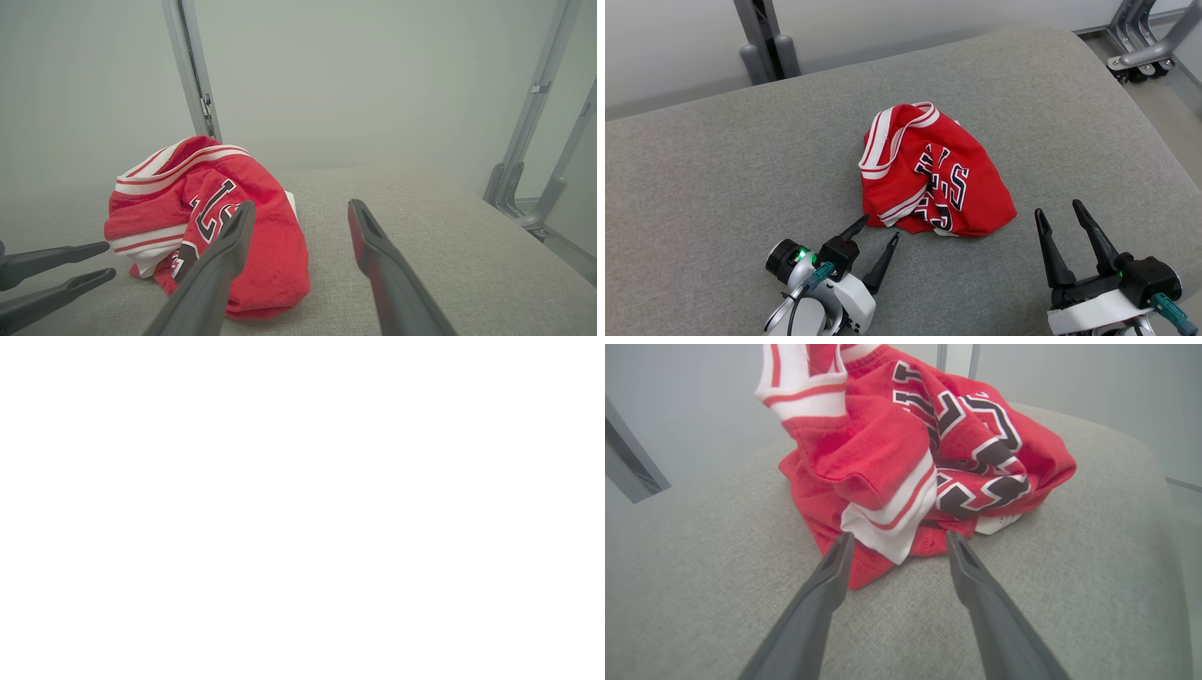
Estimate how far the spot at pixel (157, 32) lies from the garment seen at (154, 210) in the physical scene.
approximately 610 mm
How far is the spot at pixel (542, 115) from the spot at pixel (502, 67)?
approximately 231 mm
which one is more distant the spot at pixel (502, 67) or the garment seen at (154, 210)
the spot at pixel (502, 67)
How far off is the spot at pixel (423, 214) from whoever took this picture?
approximately 326 mm
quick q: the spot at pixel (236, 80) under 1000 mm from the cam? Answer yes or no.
yes
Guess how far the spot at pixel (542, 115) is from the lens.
approximately 692 mm
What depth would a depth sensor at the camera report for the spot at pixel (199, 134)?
approximately 719 mm
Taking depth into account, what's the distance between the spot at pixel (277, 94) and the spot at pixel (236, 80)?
approximately 120 mm
